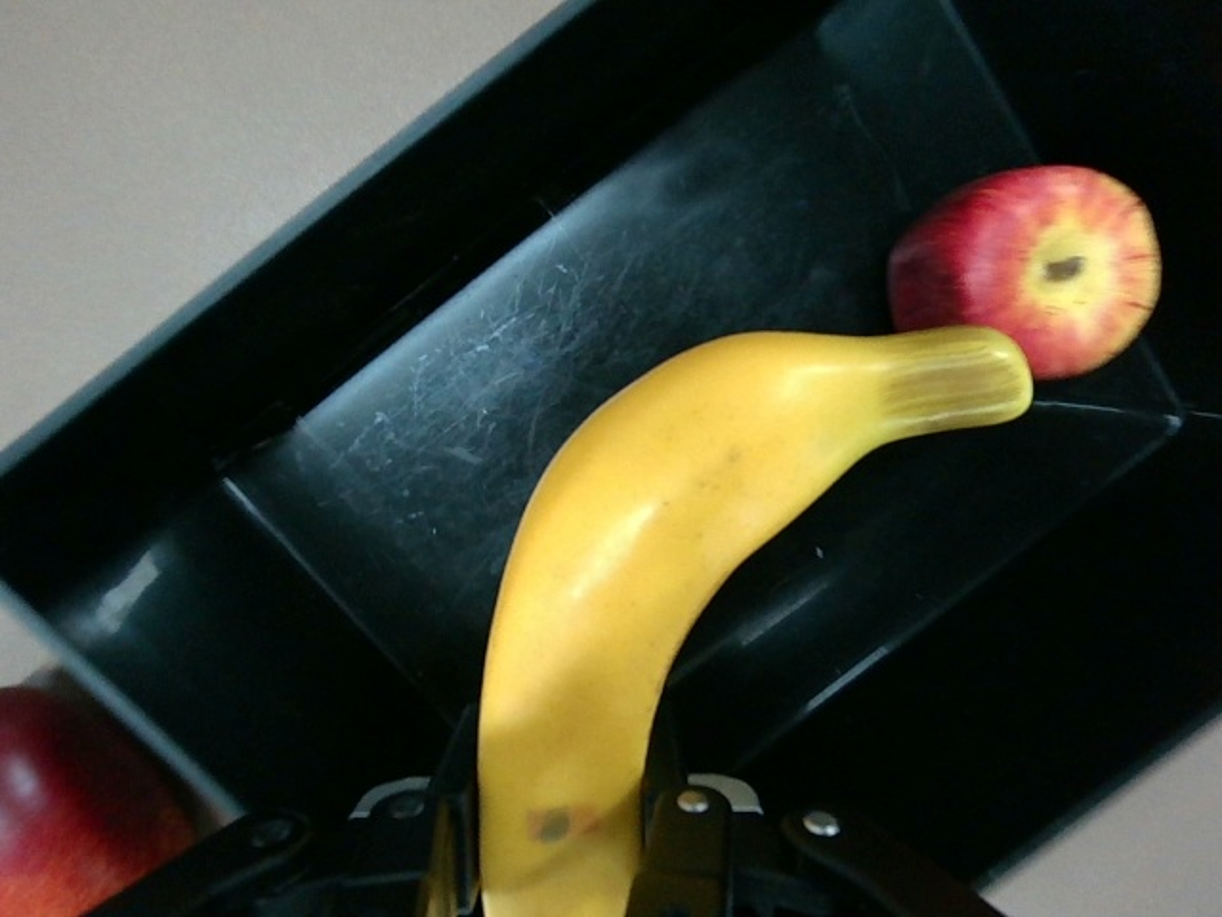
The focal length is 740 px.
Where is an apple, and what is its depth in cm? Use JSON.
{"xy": [1041, 253], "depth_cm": 21.1}
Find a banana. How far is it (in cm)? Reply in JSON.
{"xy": [697, 463], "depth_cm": 12.8}
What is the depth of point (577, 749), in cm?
12.7
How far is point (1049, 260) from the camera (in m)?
0.210
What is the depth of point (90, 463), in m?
0.176
